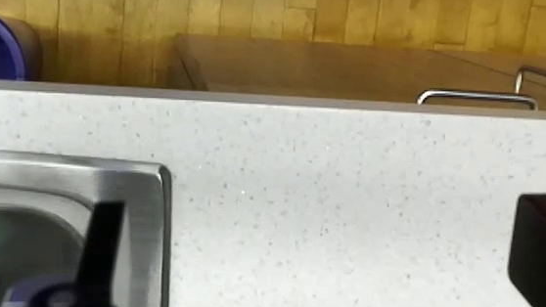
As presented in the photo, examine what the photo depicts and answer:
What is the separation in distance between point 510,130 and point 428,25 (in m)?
0.92

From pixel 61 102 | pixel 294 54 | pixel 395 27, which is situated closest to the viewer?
pixel 61 102

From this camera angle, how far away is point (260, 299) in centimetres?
49.8

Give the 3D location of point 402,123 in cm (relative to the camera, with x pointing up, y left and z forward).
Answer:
(2.0, -8.4, 48.3)

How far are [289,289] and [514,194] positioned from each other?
0.546ft

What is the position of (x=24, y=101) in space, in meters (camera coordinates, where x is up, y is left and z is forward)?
(0.033, 0.155, 0.432)

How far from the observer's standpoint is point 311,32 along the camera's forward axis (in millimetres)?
1342

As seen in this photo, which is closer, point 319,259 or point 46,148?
point 46,148

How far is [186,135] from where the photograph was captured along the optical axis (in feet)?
1.50

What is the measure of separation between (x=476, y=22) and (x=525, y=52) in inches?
4.66

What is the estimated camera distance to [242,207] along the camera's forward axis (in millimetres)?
478

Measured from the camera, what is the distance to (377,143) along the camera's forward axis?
483 mm

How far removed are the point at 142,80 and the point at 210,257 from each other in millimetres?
873

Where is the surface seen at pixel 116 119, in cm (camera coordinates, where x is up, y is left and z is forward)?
(2.1, 10.0, 44.6)

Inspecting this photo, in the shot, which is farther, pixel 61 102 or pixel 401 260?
pixel 401 260

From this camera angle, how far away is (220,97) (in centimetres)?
46.0

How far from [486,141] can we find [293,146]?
131 millimetres

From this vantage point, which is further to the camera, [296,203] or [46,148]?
[296,203]

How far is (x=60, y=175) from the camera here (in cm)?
44.4

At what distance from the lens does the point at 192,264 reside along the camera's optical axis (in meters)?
0.48

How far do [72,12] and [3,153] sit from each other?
874mm

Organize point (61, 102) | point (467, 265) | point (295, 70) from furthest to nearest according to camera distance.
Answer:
point (295, 70) > point (467, 265) > point (61, 102)

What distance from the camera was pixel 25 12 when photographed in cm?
123.5
